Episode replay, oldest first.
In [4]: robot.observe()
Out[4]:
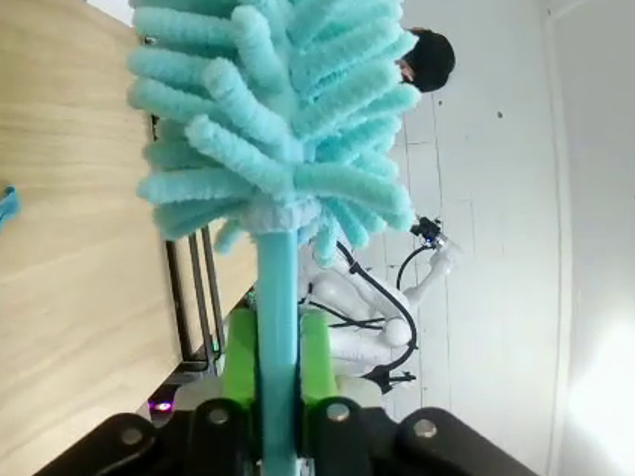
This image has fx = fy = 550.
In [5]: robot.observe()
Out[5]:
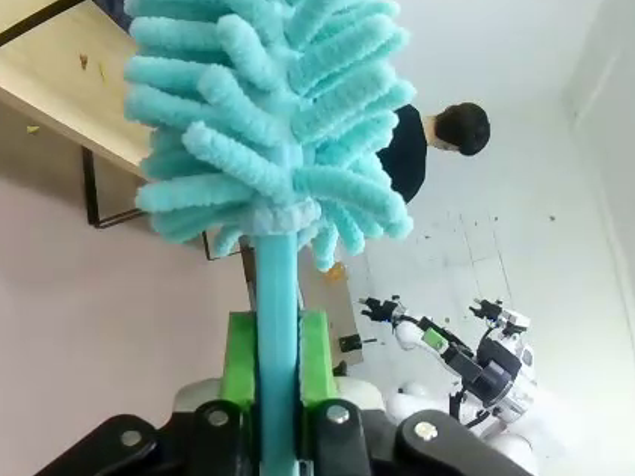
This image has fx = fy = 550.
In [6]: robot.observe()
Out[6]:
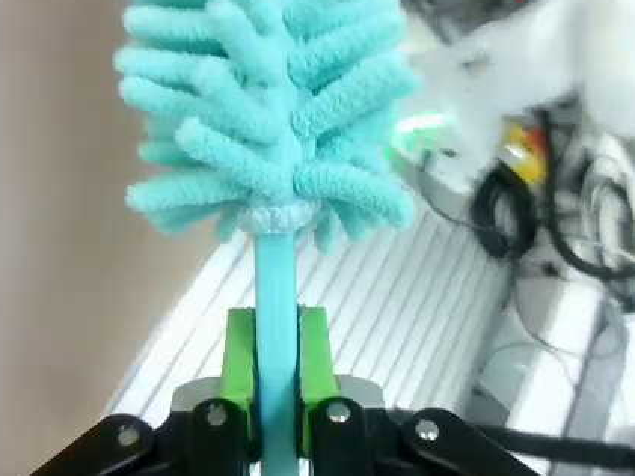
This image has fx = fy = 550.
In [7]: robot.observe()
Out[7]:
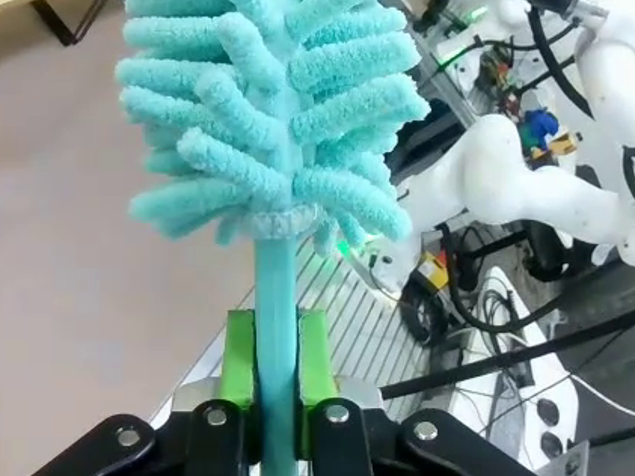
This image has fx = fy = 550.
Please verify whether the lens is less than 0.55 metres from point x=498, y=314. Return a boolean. false
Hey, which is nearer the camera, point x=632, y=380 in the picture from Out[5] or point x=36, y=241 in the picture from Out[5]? point x=36, y=241 in the picture from Out[5]
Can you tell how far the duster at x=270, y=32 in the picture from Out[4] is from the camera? 0.11 metres
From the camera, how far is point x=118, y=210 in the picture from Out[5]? 0.96 metres
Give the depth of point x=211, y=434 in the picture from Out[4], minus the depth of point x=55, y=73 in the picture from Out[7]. -0.59 metres
